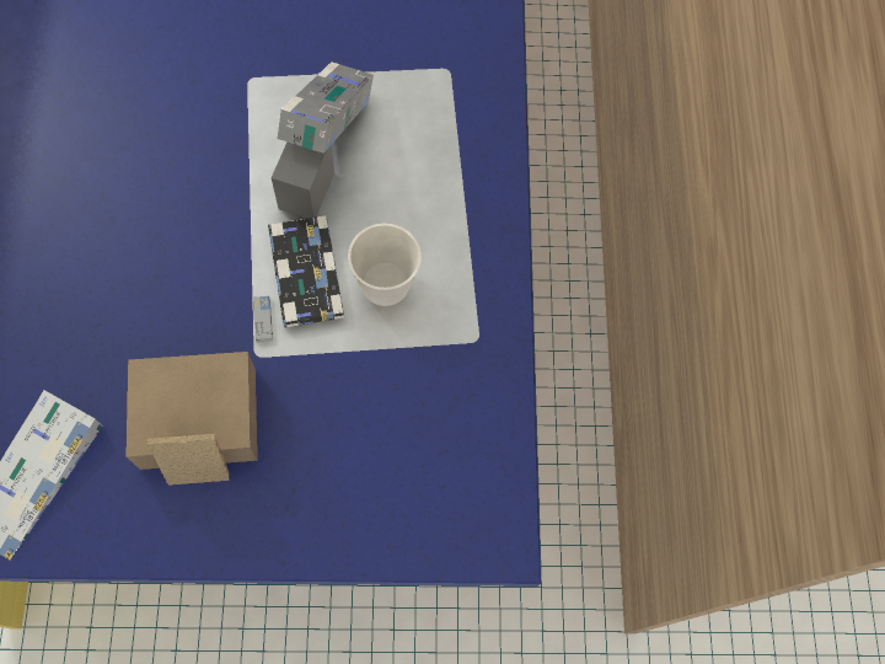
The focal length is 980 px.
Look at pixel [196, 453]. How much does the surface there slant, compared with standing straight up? 13 deg
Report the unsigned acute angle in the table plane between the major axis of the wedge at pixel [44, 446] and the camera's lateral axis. 62 deg
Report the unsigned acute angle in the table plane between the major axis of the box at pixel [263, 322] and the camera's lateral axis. 83 deg
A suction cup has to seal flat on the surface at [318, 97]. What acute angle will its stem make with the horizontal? 55 deg
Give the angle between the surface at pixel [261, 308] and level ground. 0 deg
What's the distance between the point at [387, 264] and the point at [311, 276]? 0.093 m
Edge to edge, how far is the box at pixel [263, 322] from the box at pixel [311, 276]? 0.011 m
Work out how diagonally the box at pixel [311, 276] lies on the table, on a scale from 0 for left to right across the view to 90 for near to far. 79 deg
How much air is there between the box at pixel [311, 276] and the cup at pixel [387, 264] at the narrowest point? 0.023 m
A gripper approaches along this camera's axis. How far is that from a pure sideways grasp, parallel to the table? 69 deg
